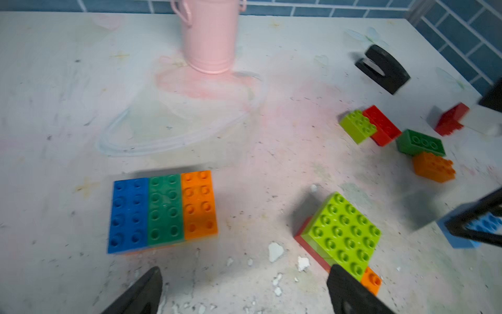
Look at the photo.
Need to know: does aligning with the black stapler at pixel [396, 76] require a leftward move of the jaws? (Y/N)
Answer:
N
Would a 120 millimeters advance of the TCP along its approach vector fall short of the orange top brick at pixel [199, 211]? (Y/N)
Answer:
N
how far sideways is the orange top brick at pixel [199, 211] from the tool tip
Roughly is fine.
Answer:
Left: 46 millimeters
Would you say the green brick at pixel [340, 233] is left or right of the gripper?
Answer:
Right
If we only count the gripper's forward direction, how far is the green brick at pixel [340, 233] from the fingertips? Roughly is fine.
Answer:
Around 75 millimeters
Give the vertical distance between the gripper's pointing direction and the black stapler at pixel [396, 76] in the hand-mounted camera view. Roughly is fine.
Answer:
Up: 81 millimeters
